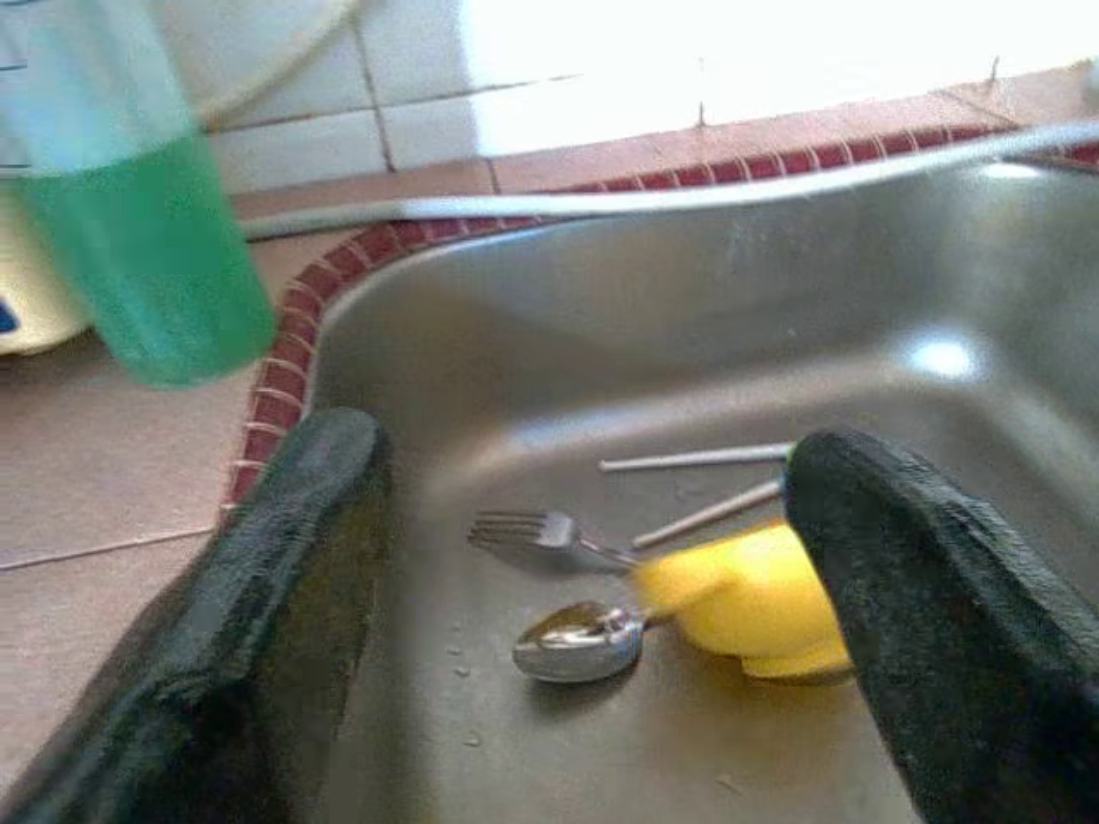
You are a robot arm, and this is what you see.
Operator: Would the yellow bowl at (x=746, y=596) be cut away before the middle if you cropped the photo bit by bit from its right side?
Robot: yes
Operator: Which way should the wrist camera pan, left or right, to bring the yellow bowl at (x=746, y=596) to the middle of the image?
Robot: right
